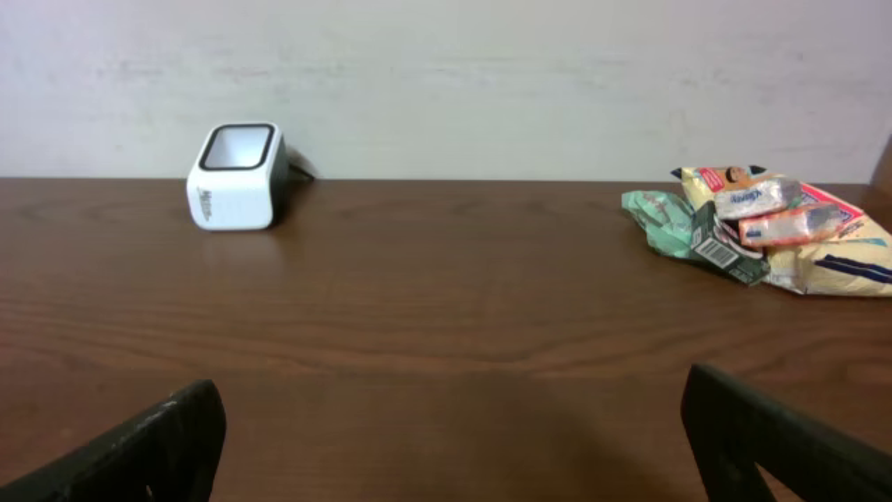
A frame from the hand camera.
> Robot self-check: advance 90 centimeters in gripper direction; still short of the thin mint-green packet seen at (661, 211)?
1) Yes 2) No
2
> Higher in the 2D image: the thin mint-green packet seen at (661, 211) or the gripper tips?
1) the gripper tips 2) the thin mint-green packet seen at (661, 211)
2
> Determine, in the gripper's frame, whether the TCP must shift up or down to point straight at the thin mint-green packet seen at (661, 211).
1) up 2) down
2
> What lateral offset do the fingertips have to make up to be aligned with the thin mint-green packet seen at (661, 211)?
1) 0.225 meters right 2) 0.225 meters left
1
